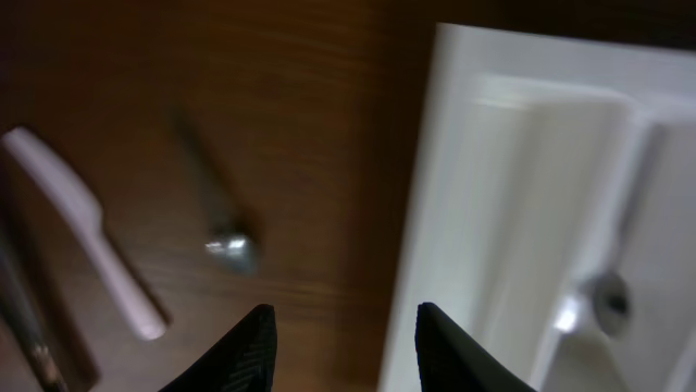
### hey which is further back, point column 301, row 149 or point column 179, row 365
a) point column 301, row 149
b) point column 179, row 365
b)

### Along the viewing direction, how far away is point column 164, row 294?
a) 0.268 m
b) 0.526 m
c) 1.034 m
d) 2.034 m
a)

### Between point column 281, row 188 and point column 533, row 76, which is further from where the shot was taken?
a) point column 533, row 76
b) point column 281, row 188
b)

